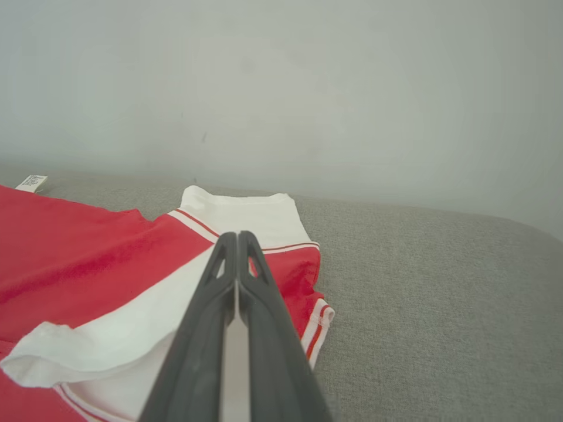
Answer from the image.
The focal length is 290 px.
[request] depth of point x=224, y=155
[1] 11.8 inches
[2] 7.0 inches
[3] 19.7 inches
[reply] 3
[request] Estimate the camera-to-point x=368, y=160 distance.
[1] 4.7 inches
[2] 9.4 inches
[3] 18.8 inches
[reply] 3
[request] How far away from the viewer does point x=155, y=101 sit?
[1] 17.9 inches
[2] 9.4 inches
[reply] 1
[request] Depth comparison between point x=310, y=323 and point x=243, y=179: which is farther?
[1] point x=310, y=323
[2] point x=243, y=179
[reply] 2
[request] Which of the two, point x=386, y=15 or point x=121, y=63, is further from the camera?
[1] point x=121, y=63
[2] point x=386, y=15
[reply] 1
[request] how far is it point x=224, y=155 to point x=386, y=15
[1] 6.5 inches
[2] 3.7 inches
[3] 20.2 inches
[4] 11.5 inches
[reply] 4
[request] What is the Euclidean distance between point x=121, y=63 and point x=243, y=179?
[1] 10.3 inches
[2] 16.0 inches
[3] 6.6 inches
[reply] 1
